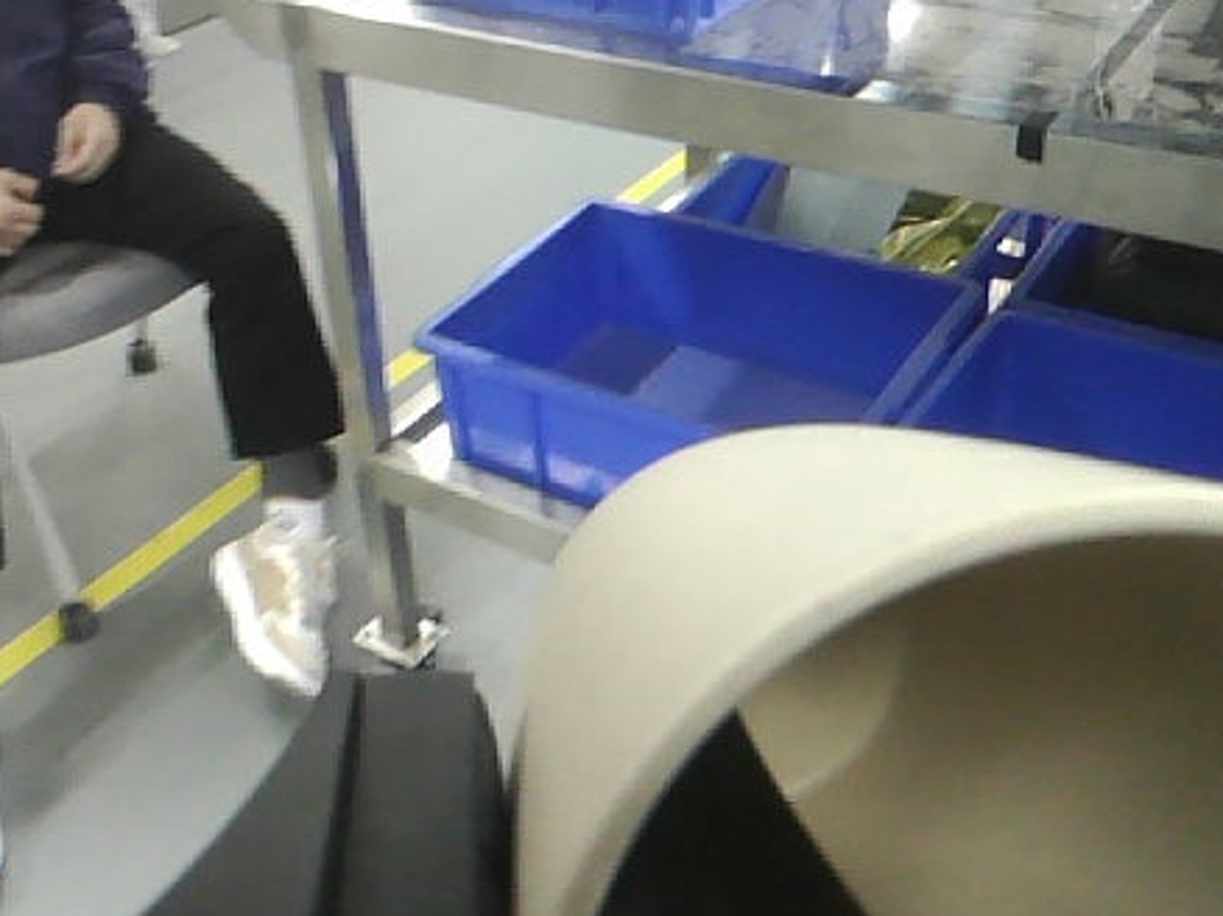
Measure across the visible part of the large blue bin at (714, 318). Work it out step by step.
Actual size: about 47.7 cm
Edges: (445, 393), (897, 268)
Size in pixels = sqrt((897 - 445)^2 + (393 - 268)^2) = 469 px
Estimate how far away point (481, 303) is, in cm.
142.0
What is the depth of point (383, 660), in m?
1.647
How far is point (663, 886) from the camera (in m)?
0.087
